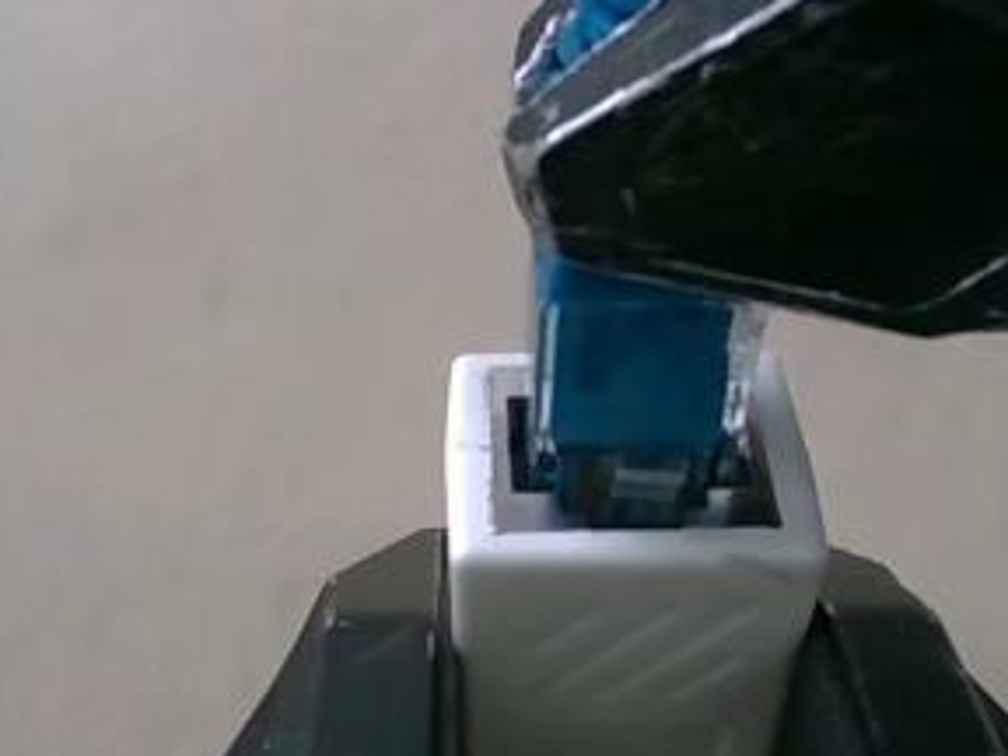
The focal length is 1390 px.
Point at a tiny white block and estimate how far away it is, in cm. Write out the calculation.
Position in the image: (624, 656)
Endpoints: (453, 624), (806, 624)
Size in the image = 806 - 453 = 353 px
True size ≈ 2.0 cm
Distance from the camera = focal length · true size / size in the image = 1390 · 2.0 / 353 = 7.9 cm
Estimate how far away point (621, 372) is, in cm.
7.2
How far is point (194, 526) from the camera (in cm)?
11.2
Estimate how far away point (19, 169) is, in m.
0.13
